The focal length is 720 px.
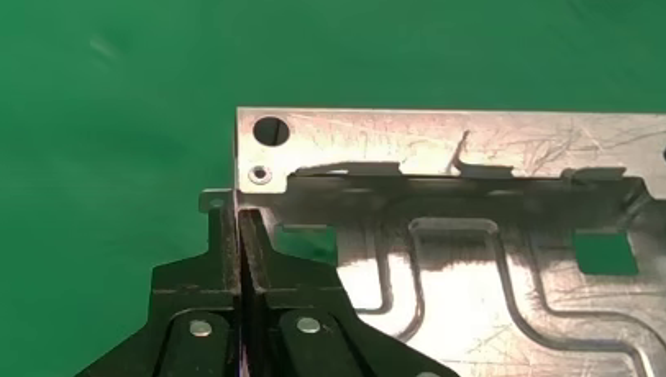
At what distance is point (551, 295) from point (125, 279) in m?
0.120

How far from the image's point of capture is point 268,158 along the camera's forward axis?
0.516 ft

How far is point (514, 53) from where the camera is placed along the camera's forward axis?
259 mm

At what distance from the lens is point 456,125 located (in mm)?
168

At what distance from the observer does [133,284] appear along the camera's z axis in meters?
0.214

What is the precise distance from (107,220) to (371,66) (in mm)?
102

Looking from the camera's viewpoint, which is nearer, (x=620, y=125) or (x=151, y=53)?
(x=620, y=125)

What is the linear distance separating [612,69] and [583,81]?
0.011 metres

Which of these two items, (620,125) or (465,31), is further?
(465,31)

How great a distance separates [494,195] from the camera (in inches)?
6.85

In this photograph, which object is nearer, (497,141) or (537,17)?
(497,141)

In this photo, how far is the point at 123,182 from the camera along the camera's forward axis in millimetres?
222

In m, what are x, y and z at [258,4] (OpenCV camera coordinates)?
(-0.026, -0.062, 0.245)

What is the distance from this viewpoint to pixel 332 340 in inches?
4.33

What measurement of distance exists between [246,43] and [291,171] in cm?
9.6

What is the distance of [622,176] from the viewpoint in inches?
6.78

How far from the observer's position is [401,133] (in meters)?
0.165

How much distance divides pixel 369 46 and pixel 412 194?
94mm

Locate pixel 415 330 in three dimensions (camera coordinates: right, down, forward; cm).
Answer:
(1.8, 3.2, 16.3)

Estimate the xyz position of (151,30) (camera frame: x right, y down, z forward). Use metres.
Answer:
(-0.061, -0.053, 0.236)

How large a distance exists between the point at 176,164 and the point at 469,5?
115 millimetres
